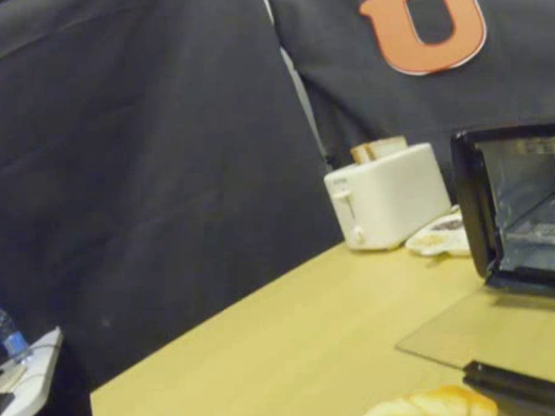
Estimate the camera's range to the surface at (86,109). I'd estimate 40.6in.
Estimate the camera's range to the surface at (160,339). I'd estimate 41.1in.
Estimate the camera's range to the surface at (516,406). I'd estimate 7.0in.
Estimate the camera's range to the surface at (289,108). I'd estimate 43.6in.
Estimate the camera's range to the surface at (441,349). I'd estimate 12.3in.
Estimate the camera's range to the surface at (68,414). I'd estimate 34.6in.
